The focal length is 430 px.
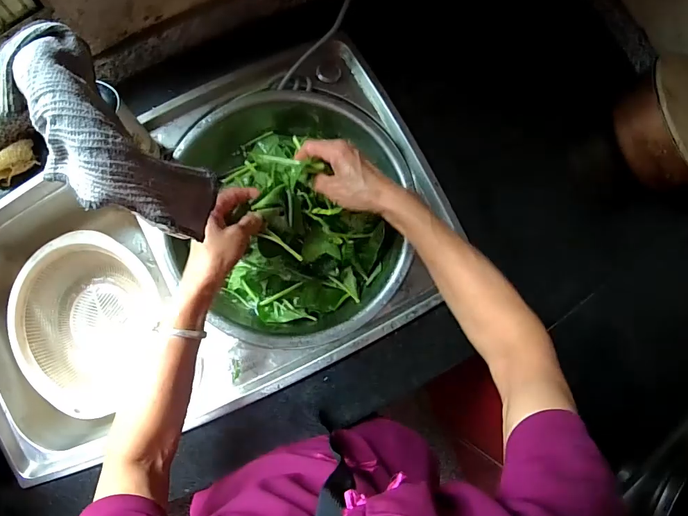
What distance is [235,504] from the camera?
12.20 inches

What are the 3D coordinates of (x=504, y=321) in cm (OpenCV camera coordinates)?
(14.6, 5.6, 36.2)

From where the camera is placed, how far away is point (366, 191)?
429 mm

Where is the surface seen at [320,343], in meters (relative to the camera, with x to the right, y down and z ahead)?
(-0.029, 0.109, 0.536)

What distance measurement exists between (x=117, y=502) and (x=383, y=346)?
37.1 centimetres

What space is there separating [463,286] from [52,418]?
2.029ft

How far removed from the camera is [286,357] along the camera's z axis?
530mm

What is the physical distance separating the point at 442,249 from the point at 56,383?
0.64 meters

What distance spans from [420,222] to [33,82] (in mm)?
345

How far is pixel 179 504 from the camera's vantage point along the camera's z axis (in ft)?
1.74

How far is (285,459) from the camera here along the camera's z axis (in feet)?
1.38

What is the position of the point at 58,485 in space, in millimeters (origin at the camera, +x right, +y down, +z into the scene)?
(-404, 346, 453)

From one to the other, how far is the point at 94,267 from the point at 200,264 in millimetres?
387

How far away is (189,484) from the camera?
482 millimetres

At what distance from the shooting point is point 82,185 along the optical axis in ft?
0.63

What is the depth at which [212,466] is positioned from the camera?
48.9 cm

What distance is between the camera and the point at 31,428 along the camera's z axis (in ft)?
1.56

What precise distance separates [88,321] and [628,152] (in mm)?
1017
